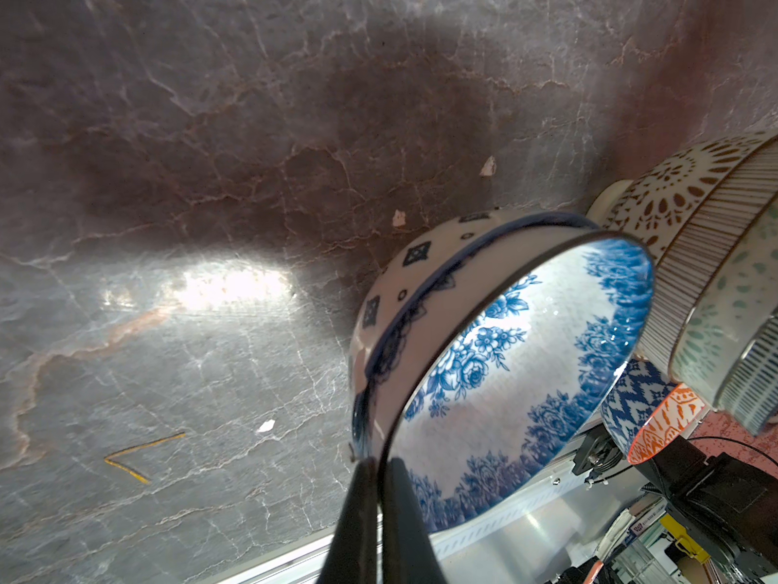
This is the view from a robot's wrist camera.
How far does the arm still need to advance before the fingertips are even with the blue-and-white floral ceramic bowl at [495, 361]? 2.6 inches.
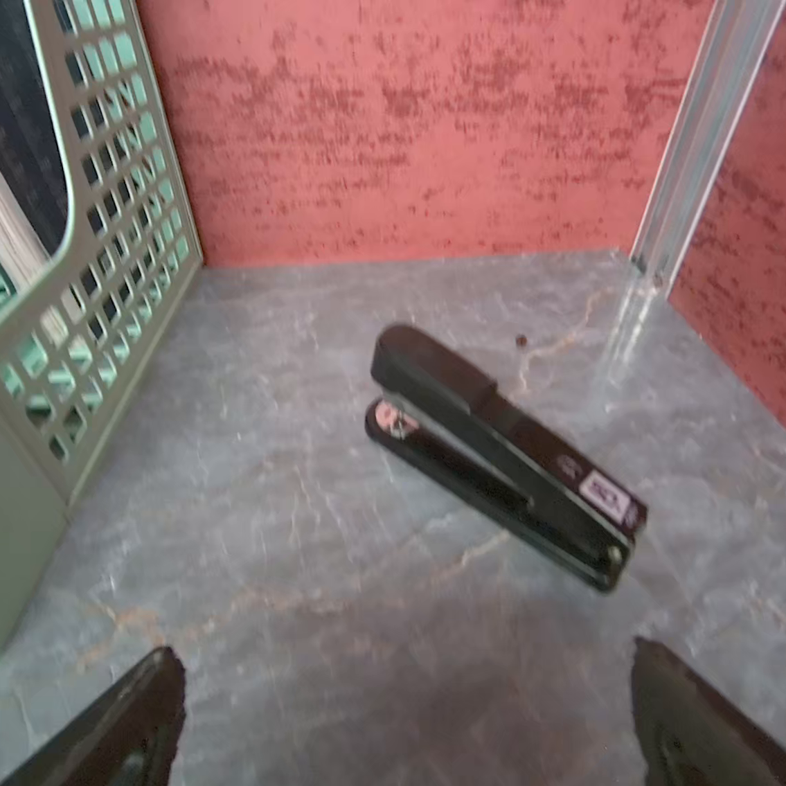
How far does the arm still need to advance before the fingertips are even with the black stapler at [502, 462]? 4.7 inches.
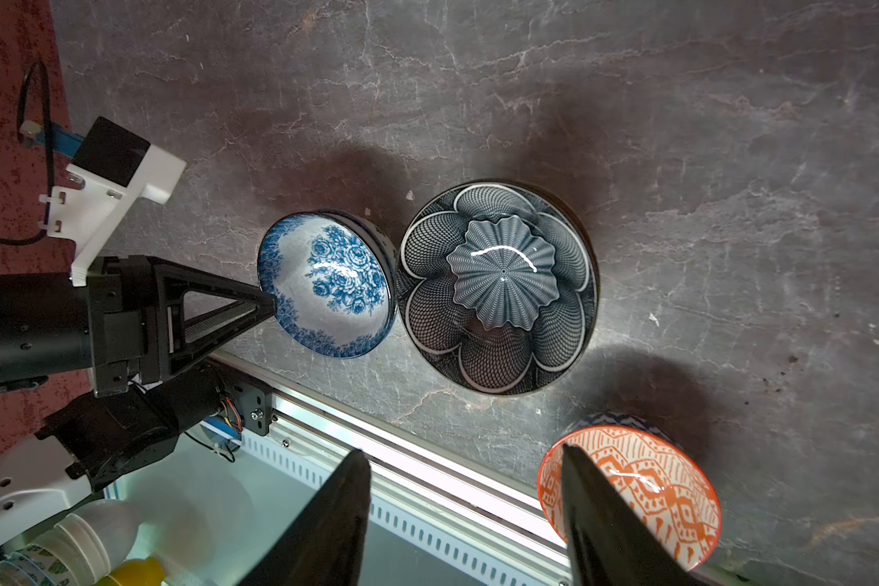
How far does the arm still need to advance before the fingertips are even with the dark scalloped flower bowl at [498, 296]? 5.5 inches.
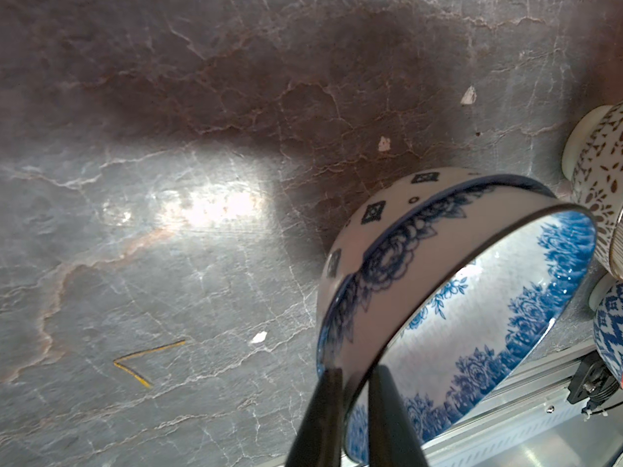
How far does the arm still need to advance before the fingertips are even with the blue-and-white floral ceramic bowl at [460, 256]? 0.3 inches.
